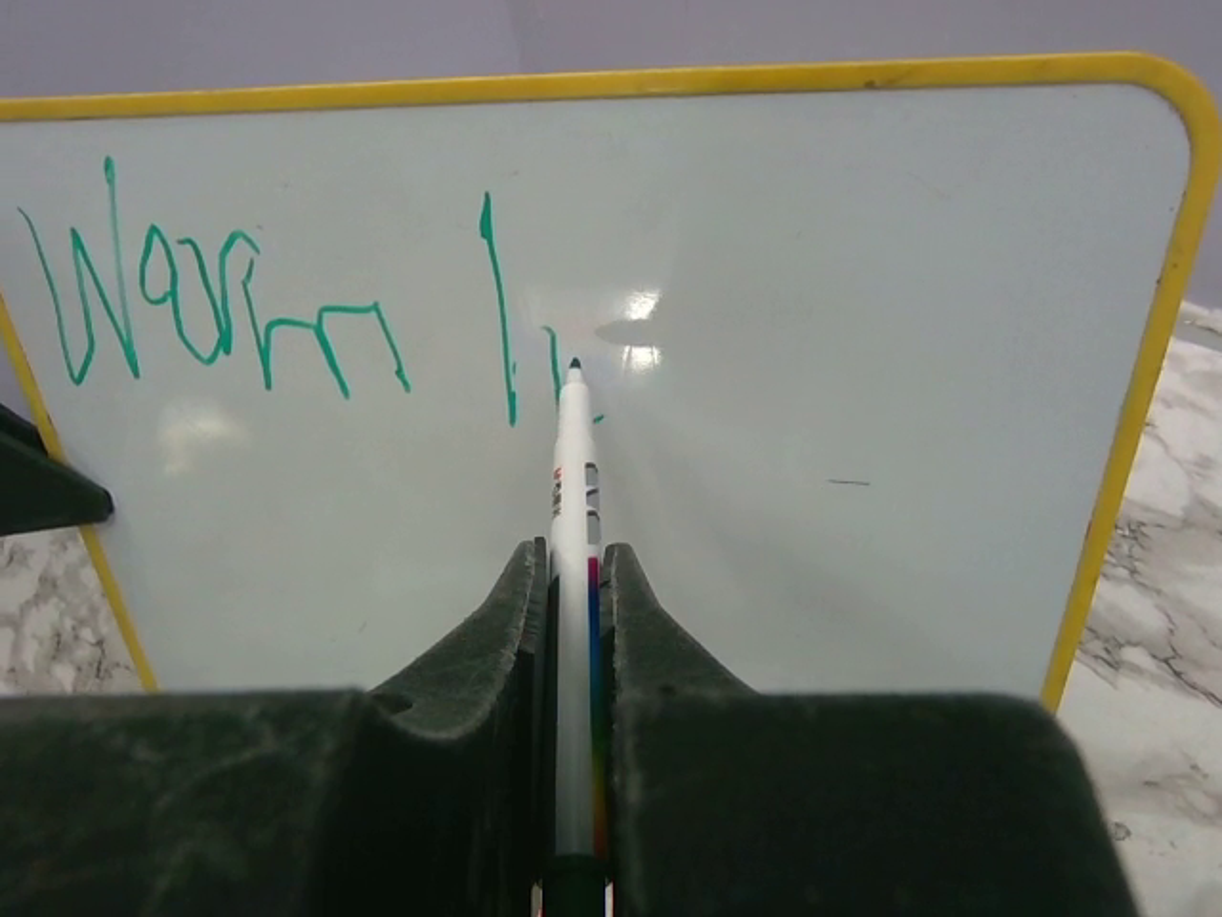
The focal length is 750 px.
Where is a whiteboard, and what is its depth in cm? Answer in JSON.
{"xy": [863, 319], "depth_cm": 19.3}
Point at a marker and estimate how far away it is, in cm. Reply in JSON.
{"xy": [575, 877], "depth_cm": 8.9}
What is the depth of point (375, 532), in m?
0.25
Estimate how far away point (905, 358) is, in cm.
19.5
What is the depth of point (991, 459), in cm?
20.2
